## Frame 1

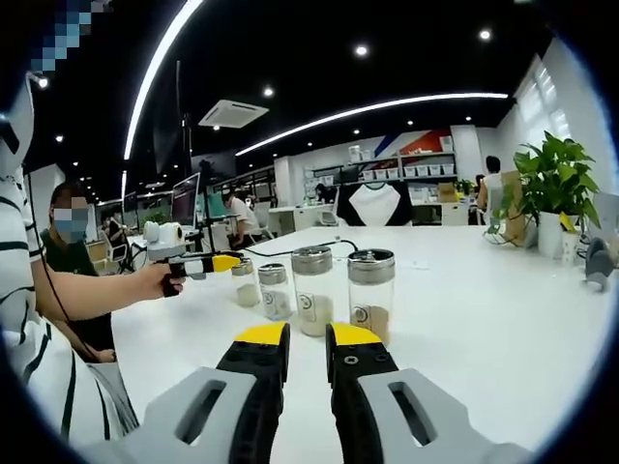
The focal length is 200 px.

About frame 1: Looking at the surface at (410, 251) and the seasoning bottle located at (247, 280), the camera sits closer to the seasoning bottle located at (247, 280).
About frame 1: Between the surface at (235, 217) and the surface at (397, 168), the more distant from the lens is the surface at (397, 168).
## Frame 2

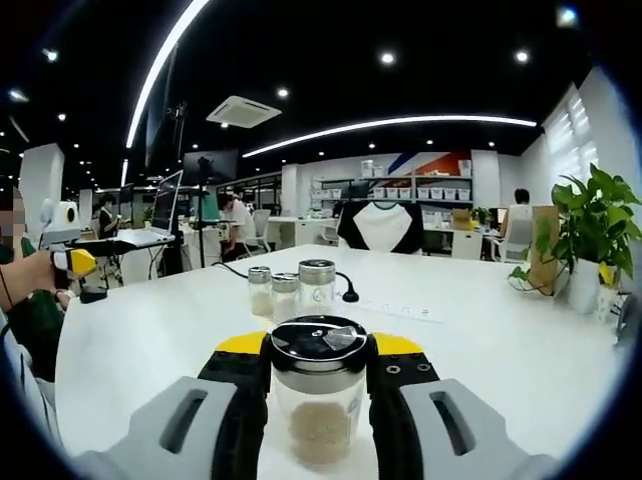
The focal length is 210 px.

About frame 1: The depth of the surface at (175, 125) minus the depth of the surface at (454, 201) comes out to -1.6 m.
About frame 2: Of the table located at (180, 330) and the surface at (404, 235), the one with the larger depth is the surface at (404, 235).
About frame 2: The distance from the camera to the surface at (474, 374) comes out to 0.2 m.
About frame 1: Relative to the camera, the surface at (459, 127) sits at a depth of 3.4 m.
